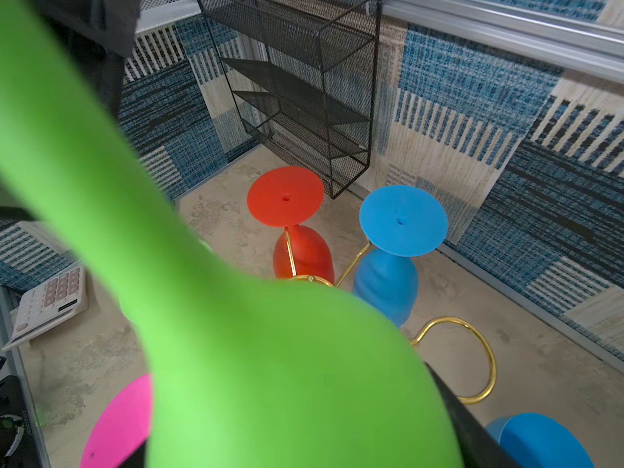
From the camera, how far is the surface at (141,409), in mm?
169 millimeters.

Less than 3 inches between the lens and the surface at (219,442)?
Yep.

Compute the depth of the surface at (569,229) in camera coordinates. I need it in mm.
392 millimeters.

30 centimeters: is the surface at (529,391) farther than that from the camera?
Yep.

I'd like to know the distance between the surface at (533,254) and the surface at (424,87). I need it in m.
0.335 meters.

